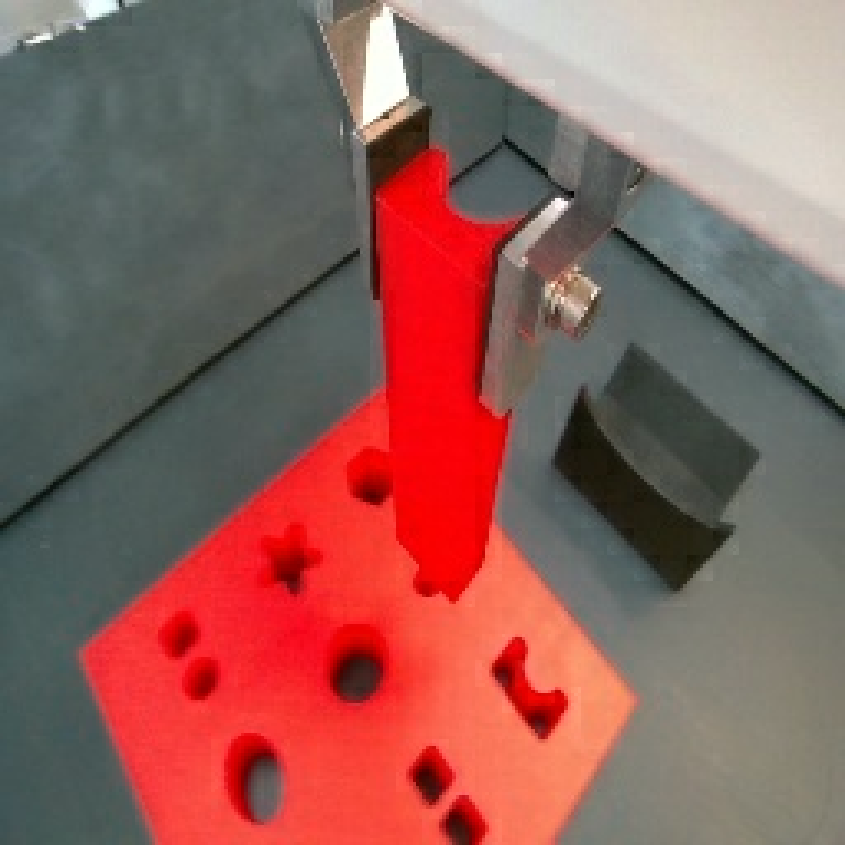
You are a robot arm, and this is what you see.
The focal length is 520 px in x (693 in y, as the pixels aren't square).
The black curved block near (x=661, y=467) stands 6 centimetres high.
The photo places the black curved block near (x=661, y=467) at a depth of 42 centimetres.
